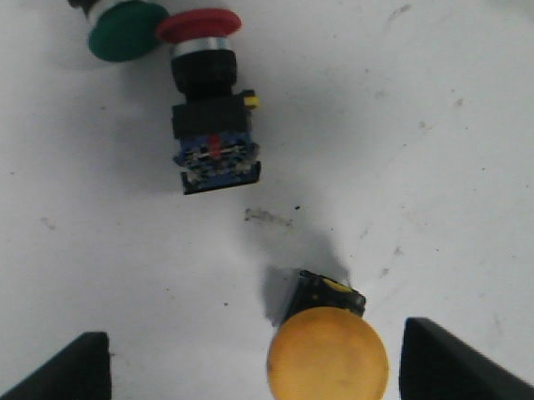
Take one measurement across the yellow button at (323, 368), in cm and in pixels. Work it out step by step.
True size: about 3.9 cm
Edges: (268, 368), (388, 368)
Size in pixels = 388 - 268 = 120 px
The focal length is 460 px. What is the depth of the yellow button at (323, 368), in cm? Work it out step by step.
Depth = focal length * true size / size in pixels = 460 * 3.9 / 120 = 14.9 cm
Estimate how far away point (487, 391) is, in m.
0.077
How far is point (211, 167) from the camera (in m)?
0.201
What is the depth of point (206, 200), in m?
0.230
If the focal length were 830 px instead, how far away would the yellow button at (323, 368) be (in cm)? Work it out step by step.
Depth = focal length * true size / size in pixels = 830 * 3.9 / 120 = 27.0 cm
